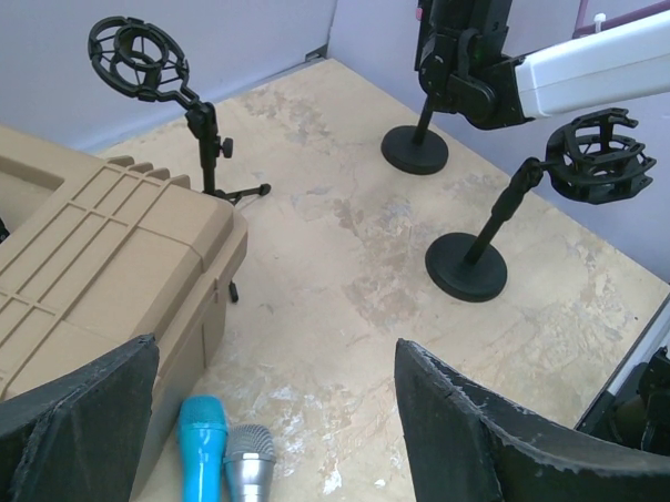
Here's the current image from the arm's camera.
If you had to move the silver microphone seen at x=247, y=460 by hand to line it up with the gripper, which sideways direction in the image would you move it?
Right
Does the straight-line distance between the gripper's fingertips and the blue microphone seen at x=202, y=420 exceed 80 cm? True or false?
False
